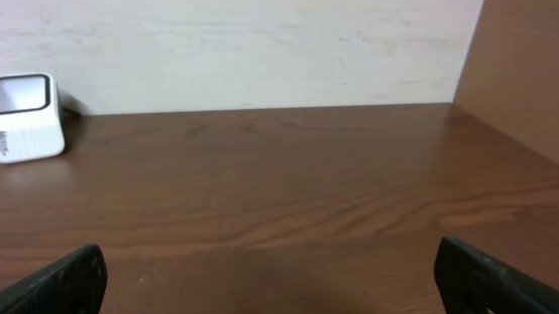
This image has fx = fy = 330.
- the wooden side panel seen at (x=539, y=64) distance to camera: 52.4 cm.
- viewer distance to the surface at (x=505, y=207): 40.8 cm.
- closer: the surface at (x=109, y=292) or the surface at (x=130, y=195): The surface at (x=109, y=292).
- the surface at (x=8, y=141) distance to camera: 39.4 cm.
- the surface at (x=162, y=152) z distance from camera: 46.5 cm.
